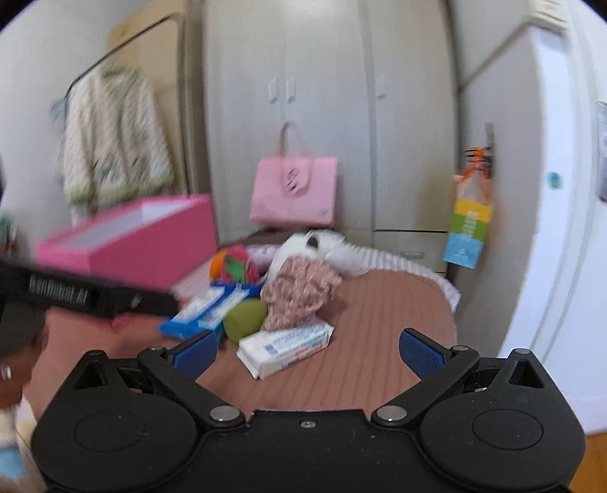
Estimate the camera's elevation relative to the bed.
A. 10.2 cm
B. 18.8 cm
B. 18.8 cm
